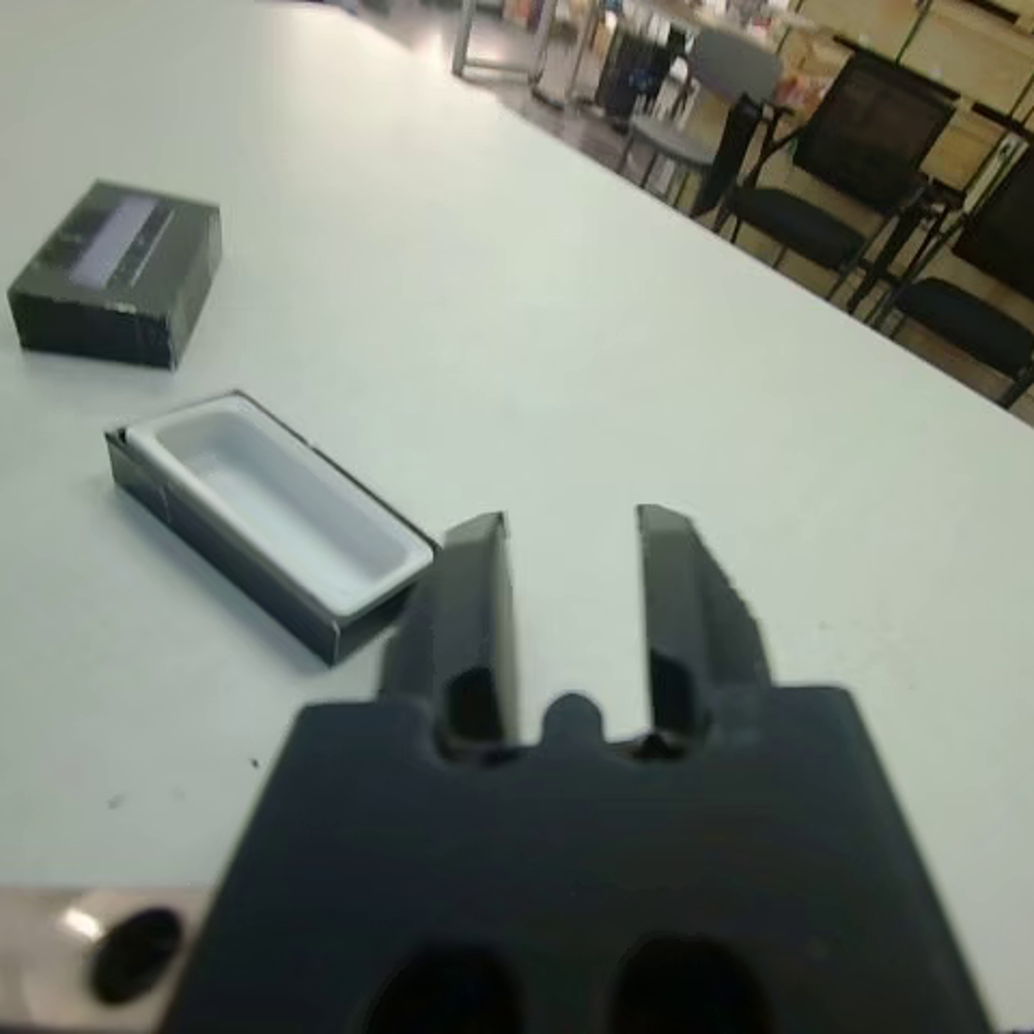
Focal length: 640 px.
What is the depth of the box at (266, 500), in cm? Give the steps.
Physical size ~ 5.0 cm
Endpoints: (213, 564), (311, 449)
Size in the image = sqrt((311 - 213)**2 + (564 - 449)**2) = 151 px
Depth = focal length * physical size / size in the image = 640 * 5.0 / 151 = 21.2 cm
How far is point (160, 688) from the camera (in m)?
0.173
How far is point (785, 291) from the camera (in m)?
0.589
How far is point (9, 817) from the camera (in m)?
0.142
